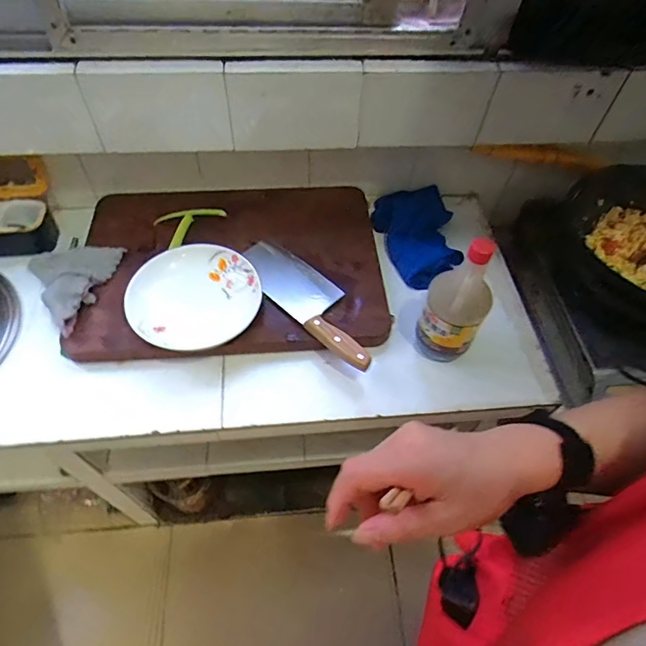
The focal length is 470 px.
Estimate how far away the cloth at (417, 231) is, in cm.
91.2
